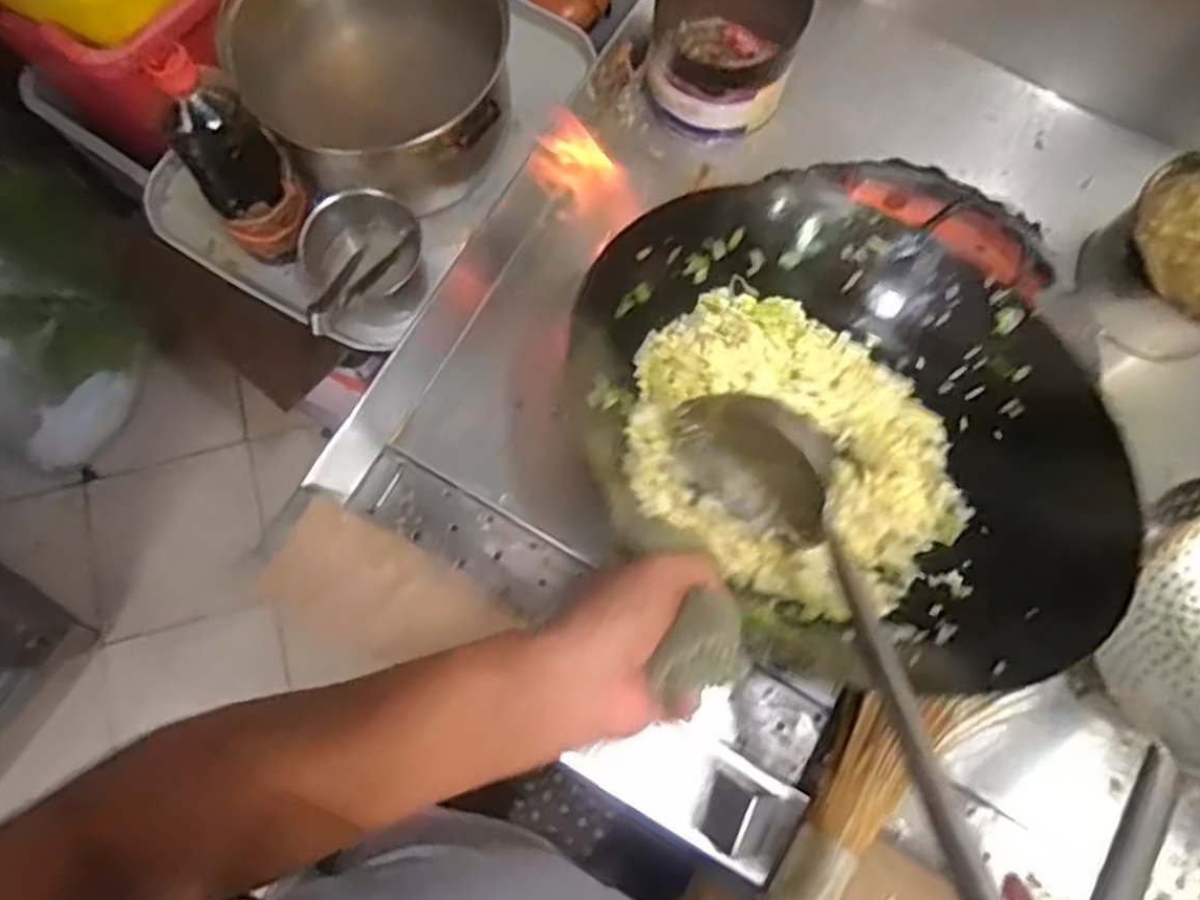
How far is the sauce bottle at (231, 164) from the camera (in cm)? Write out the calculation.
Endpoints: (184, 93), (294, 259)
Physical span ≈ 18.5 cm
Apparent span = sqrt((294 - 184)^2 + (259 - 93)^2) = 199 px
Focal length ≈ 820 px
Distance = focal length * physical span / apparent span = 820 * 18.5 / 199 = 76.2 cm
